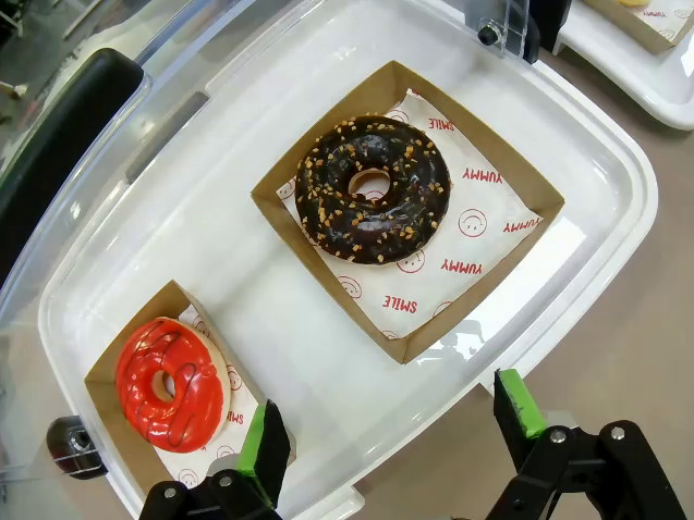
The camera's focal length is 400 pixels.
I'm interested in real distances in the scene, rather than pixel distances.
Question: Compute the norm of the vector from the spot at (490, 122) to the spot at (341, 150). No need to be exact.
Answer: Somewhere around 4 inches.

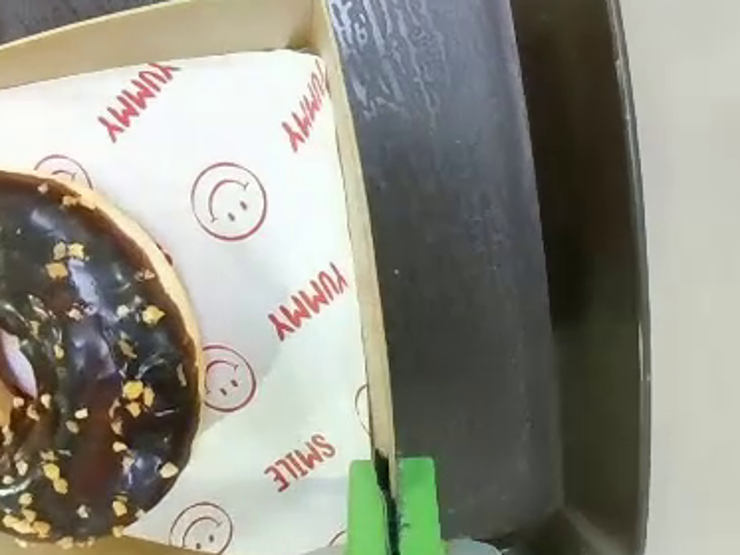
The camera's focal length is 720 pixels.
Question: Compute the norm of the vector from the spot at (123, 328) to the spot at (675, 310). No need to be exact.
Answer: Somewhere around 15 inches.

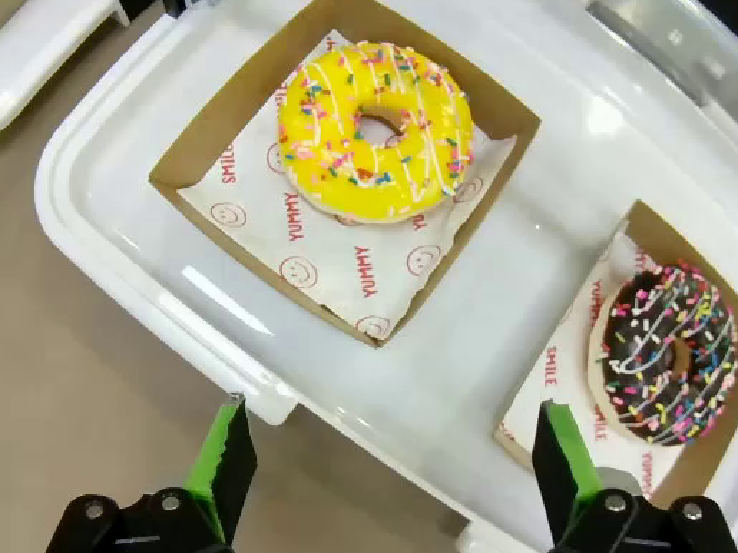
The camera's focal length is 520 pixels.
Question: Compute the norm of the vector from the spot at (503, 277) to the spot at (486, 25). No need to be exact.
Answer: Somewhere around 6 inches.

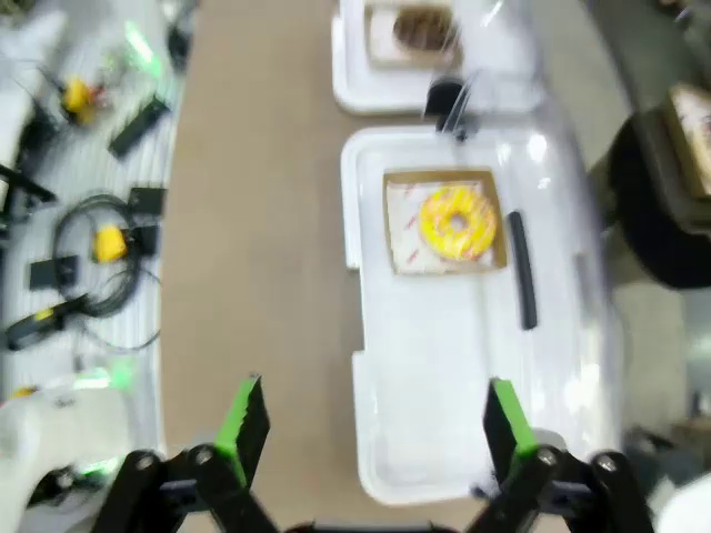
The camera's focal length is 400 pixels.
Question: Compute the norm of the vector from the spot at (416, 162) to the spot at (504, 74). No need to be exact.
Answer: Somewhere around 9 inches.

